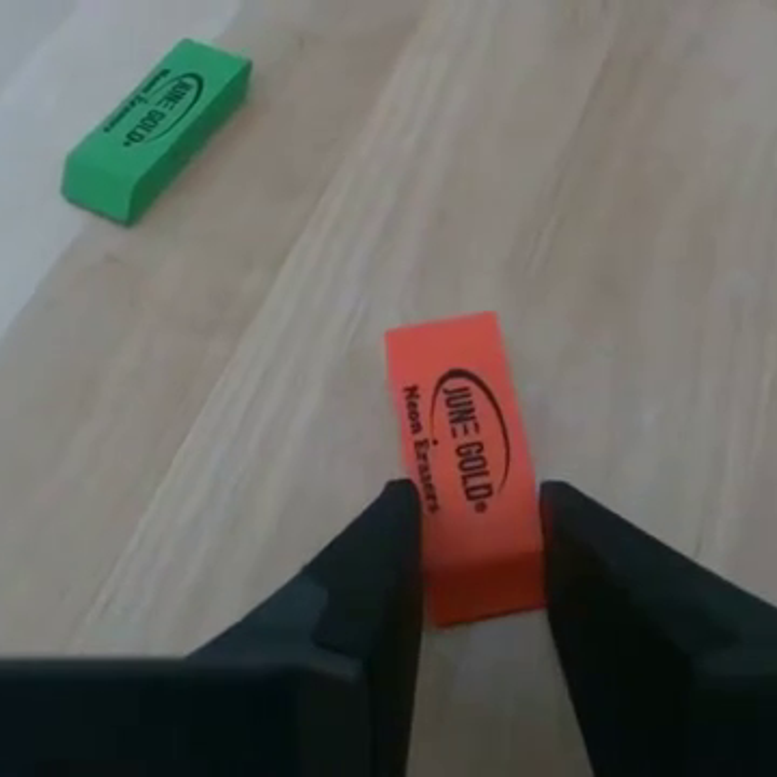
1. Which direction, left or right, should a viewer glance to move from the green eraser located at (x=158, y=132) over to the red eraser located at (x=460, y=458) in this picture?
Right.
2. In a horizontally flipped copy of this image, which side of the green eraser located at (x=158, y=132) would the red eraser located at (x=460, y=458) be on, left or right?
Left.
